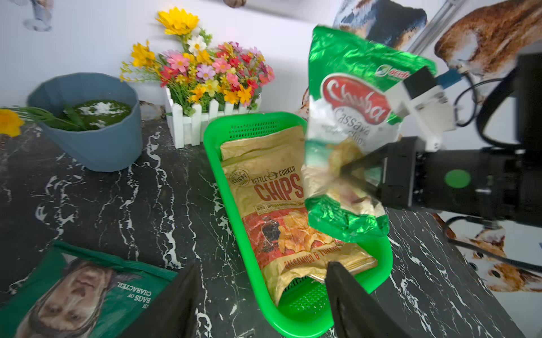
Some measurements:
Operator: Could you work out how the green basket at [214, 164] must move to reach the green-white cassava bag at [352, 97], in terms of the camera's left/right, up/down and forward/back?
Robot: right: 20.2 centimeters, up: 8.0 centimeters and back: 9.5 centimeters
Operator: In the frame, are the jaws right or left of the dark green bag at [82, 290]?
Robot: right
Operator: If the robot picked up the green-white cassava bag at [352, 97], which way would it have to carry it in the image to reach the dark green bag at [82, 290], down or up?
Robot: down
